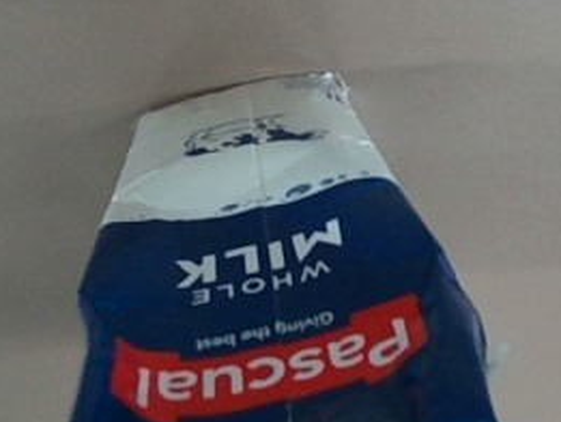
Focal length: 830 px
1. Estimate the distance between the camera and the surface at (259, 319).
Approximately 15.3 centimetres
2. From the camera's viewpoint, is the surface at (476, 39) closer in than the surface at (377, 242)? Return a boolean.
False
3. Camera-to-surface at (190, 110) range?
Approximately 28.3 centimetres
